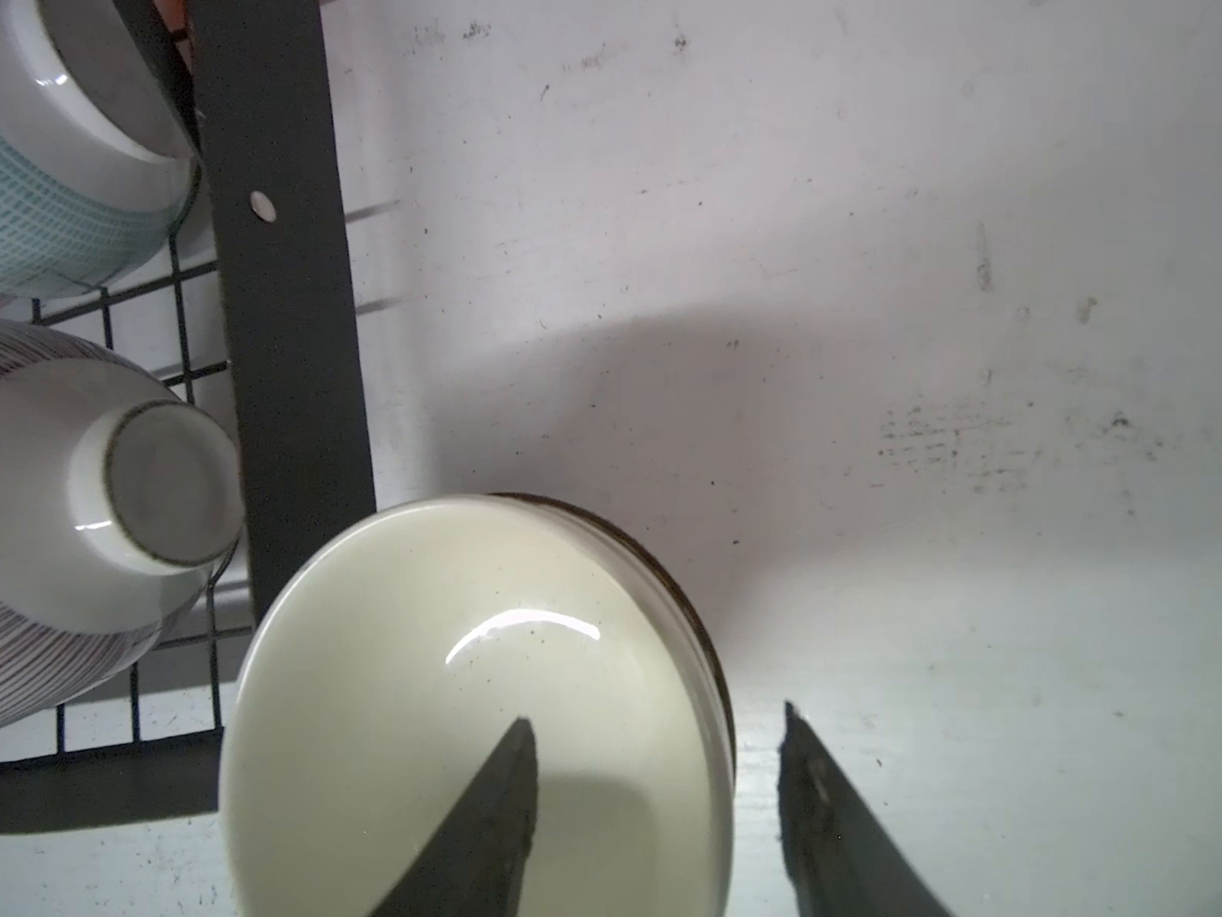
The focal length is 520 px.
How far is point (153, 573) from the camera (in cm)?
14.5
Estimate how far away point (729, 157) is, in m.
0.184
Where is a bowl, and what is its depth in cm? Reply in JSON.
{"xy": [472, 613], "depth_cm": 14.2}
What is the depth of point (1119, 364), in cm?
15.9
